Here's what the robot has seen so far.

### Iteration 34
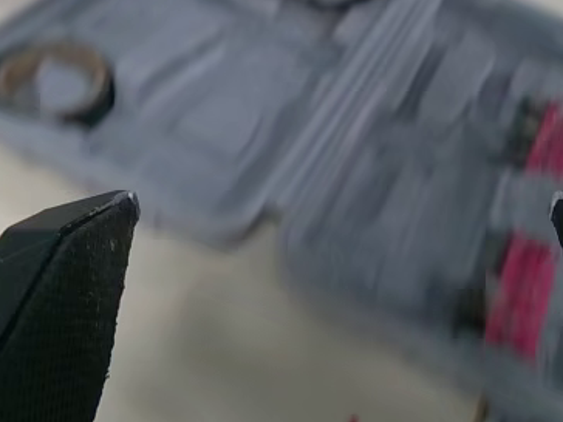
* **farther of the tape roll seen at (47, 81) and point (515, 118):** point (515, 118)
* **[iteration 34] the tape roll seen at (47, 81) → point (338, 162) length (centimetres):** 11.0
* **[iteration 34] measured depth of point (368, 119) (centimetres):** 23.3

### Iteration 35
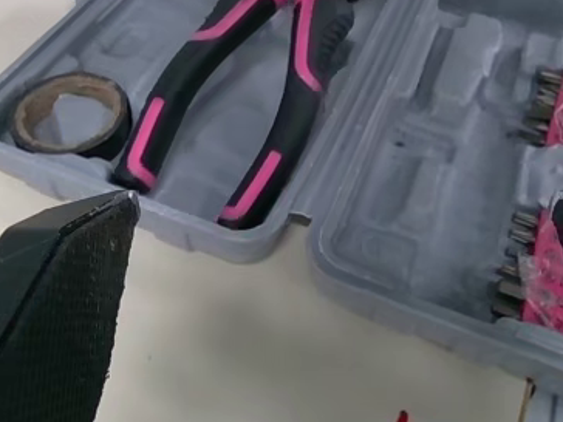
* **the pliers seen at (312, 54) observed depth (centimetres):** 21.9
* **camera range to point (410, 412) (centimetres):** 18.4
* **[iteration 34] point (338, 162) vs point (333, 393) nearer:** point (333, 393)
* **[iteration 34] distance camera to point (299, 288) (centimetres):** 18.4
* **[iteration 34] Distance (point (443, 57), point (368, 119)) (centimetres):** 6.2
